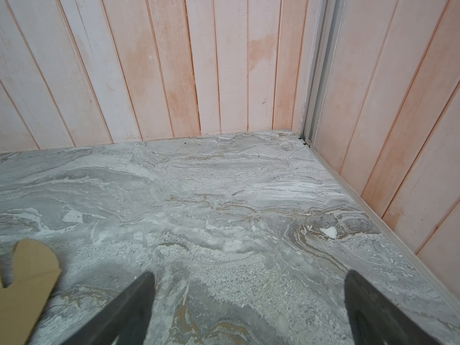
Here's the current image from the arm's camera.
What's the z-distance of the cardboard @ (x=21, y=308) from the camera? Around 7.3 in.
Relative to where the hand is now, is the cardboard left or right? The cardboard? left.
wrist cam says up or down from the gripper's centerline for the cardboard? Should be down.
